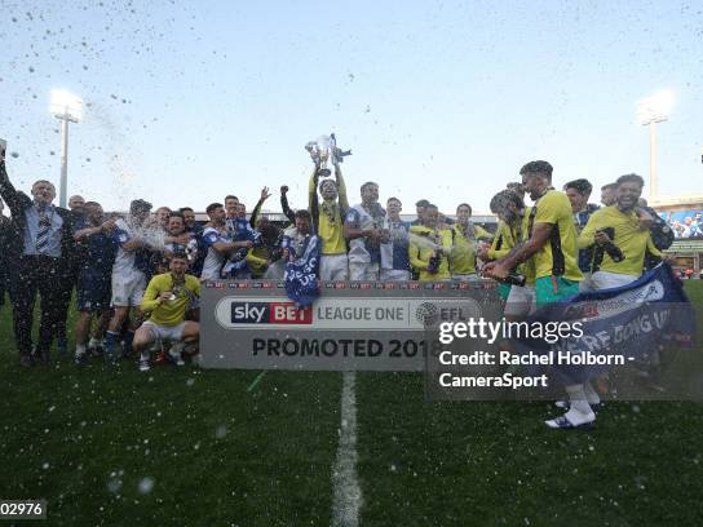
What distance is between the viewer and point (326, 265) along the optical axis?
6392mm

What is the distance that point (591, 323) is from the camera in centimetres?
400

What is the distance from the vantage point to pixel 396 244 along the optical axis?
762cm

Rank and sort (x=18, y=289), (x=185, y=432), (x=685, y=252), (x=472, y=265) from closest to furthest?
(x=185, y=432) → (x=18, y=289) → (x=472, y=265) → (x=685, y=252)

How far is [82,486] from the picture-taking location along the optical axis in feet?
9.00

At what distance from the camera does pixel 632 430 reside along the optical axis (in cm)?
359

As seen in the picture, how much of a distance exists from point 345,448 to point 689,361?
5129 mm

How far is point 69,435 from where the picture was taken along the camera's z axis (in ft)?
11.3

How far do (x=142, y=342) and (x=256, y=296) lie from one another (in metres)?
1.44

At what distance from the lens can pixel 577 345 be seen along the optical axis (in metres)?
3.76

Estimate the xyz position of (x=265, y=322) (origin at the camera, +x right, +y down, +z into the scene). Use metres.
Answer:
(-0.99, 0.68, 5.39)

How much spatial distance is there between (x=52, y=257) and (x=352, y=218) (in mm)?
3721

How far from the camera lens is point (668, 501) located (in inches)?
101

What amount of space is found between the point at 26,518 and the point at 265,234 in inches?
174

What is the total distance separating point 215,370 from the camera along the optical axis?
5457 millimetres

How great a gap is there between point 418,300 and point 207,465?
301 cm

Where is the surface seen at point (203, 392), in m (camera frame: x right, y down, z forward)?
(-1.45, 1.26, 4.57)

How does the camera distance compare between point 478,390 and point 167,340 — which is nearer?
point 478,390

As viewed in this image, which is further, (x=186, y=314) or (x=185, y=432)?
(x=186, y=314)

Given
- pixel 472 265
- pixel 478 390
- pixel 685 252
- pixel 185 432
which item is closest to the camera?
pixel 185 432

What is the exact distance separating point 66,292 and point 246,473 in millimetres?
4355

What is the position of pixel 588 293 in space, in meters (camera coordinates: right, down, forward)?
(2.10, 0.27, 4.12)

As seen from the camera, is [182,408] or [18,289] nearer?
[182,408]
